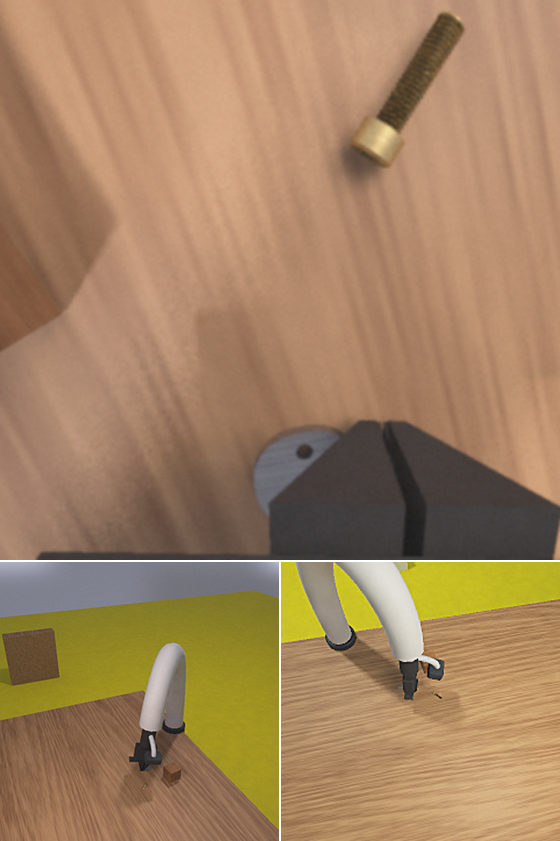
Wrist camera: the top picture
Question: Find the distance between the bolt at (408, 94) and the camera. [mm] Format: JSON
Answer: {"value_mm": 78}

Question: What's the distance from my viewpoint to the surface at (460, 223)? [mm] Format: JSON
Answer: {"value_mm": 90}

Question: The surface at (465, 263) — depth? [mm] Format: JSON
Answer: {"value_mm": 92}

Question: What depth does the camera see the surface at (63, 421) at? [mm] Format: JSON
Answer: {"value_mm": 100}

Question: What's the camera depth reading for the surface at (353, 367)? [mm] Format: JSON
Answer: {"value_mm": 97}

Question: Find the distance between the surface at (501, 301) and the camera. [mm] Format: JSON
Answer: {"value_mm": 94}

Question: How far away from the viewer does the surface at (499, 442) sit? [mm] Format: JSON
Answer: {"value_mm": 102}

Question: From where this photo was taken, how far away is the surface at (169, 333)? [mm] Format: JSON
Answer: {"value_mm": 96}

